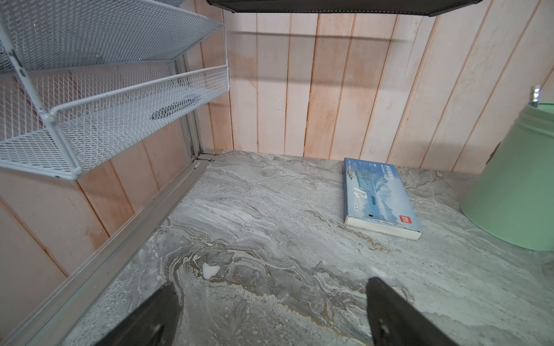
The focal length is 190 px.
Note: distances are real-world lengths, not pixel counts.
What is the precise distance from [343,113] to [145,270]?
1.400 ft

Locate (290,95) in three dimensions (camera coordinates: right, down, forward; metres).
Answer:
(0.039, -0.163, 0.416)

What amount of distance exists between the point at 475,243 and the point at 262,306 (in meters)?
0.300

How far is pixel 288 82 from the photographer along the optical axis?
40.5 centimetres

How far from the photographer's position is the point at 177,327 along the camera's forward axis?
0.606 feet

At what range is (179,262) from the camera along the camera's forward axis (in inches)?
9.48

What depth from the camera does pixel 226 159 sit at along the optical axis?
0.454 m

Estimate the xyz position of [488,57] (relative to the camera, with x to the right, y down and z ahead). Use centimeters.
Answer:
(38.4, -19.8, 34.3)

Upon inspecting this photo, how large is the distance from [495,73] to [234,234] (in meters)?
0.531

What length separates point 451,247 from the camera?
0.261m

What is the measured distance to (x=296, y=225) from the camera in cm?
29.0

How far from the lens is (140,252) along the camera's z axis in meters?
0.254

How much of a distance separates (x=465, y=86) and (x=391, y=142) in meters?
0.150

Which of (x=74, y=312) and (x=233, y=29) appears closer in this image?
(x=74, y=312)

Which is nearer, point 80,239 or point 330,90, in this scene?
point 80,239

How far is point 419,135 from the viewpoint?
0.420 m

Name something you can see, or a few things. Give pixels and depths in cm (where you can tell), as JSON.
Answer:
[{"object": "mint green cup", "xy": [510, 192]}, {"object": "blue-covered booklet", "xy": [379, 198], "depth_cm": 31.5}, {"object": "white wire shelf", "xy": [120, 120]}]

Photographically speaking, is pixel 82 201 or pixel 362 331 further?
pixel 82 201
